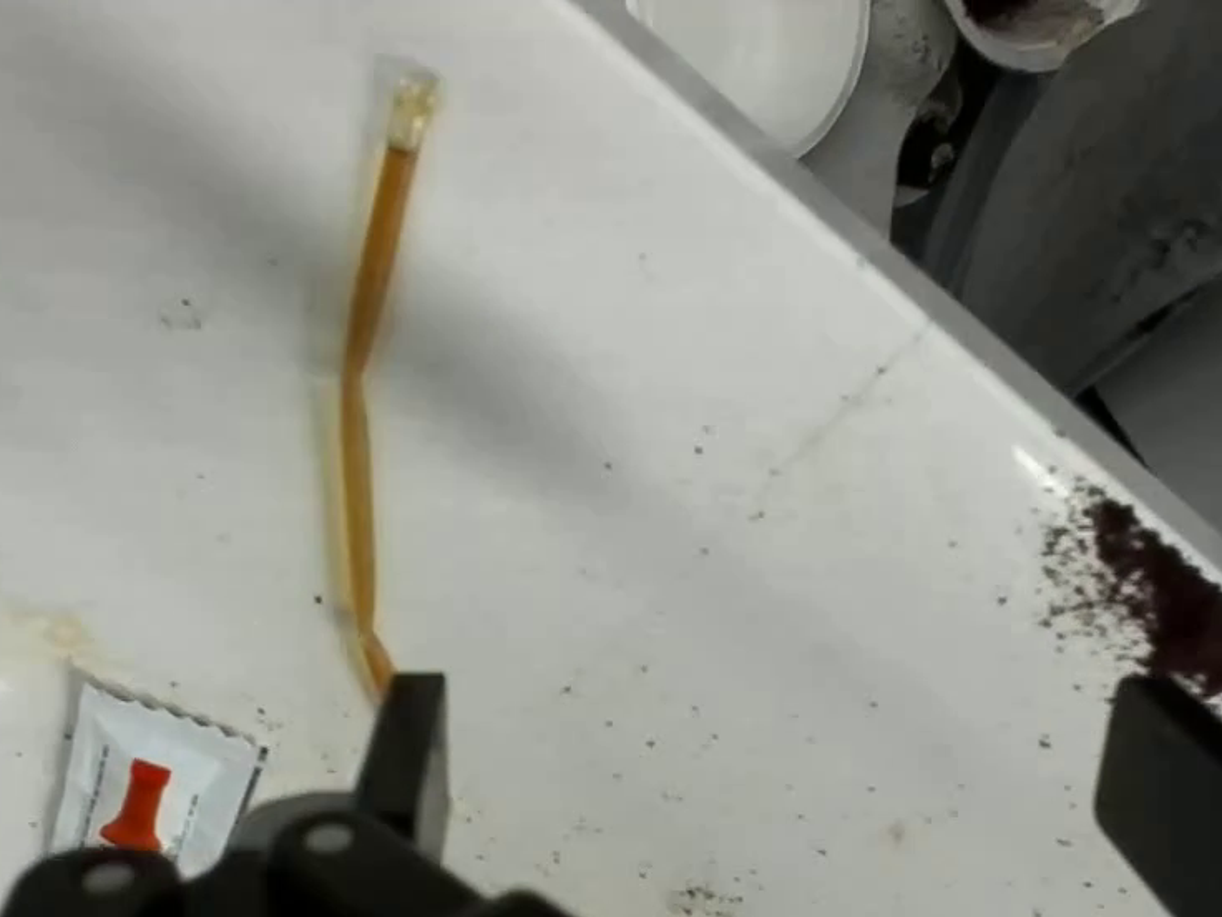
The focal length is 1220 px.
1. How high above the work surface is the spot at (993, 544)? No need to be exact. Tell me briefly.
It's 0 millimetres up.
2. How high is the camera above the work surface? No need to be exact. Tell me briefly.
The camera is at 215 millimetres.
